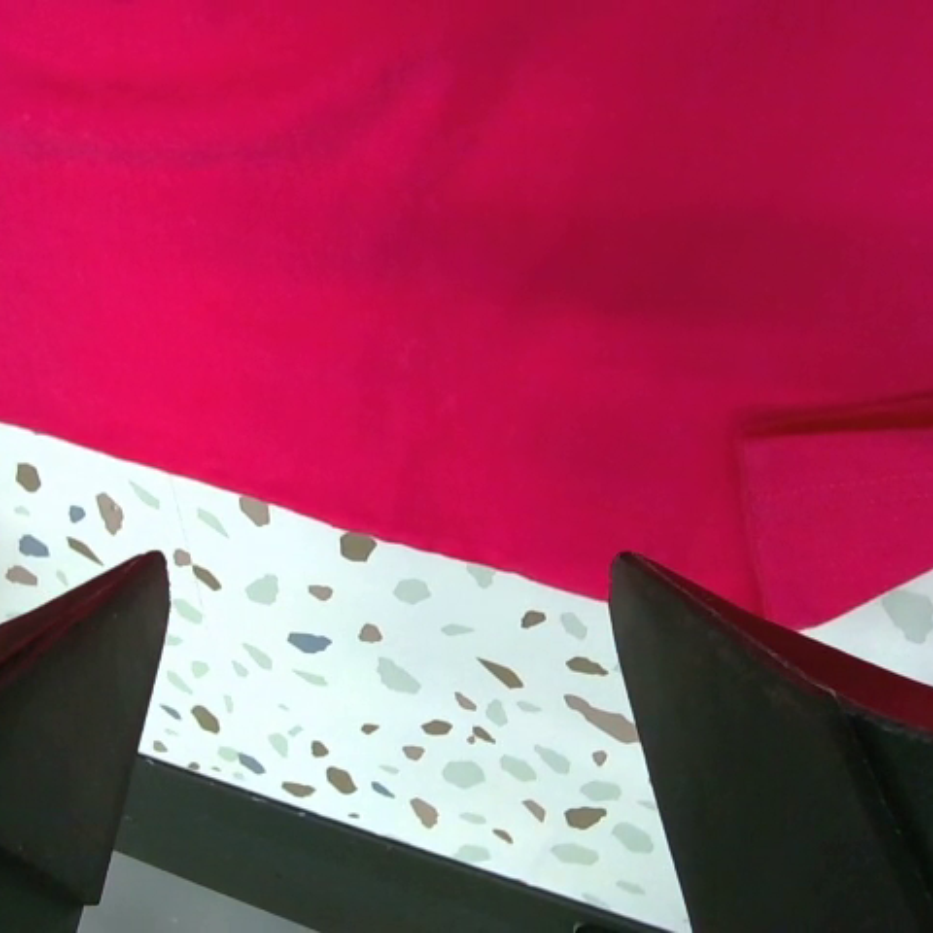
The separation between the fingertips and the pink shirt at (380, 234) measures 9.4 centimetres.
